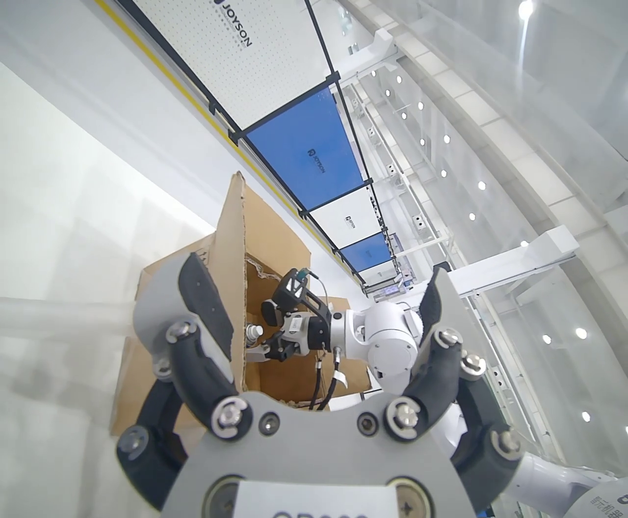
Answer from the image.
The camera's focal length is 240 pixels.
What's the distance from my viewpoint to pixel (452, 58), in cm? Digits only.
487.2
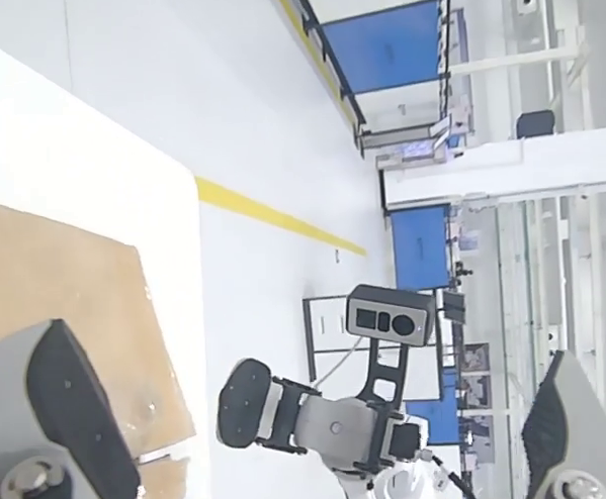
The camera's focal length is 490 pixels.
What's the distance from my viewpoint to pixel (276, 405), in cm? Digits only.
32.4
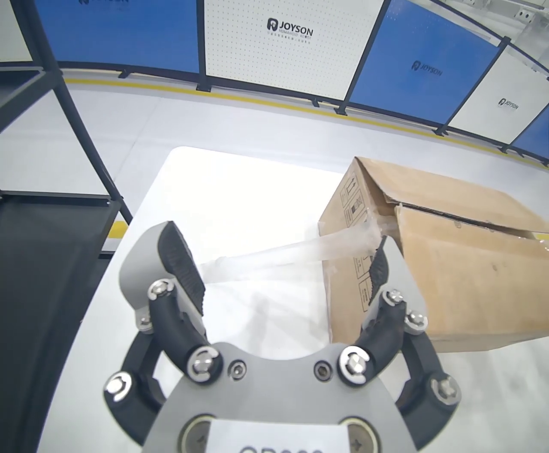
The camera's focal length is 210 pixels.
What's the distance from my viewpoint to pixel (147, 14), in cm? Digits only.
156.6
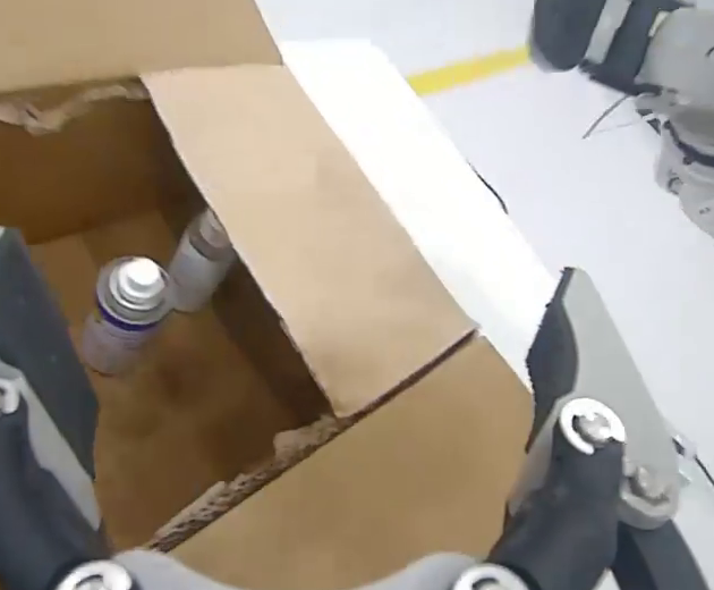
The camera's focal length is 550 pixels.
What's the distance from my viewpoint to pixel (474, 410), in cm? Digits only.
31.0
